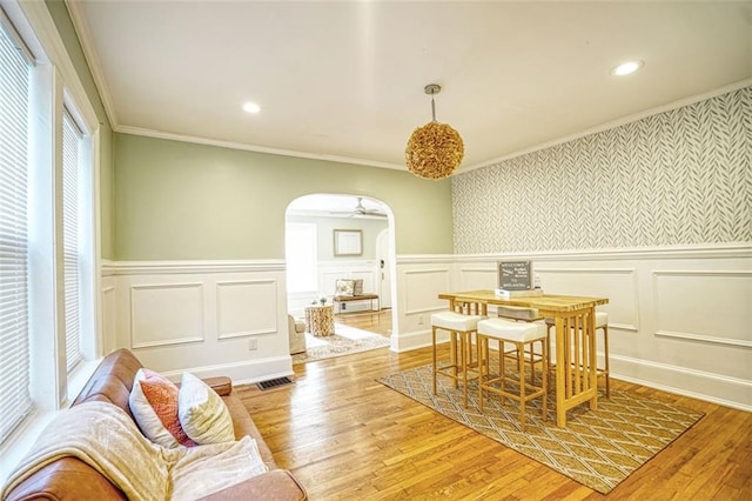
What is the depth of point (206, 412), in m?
1.64
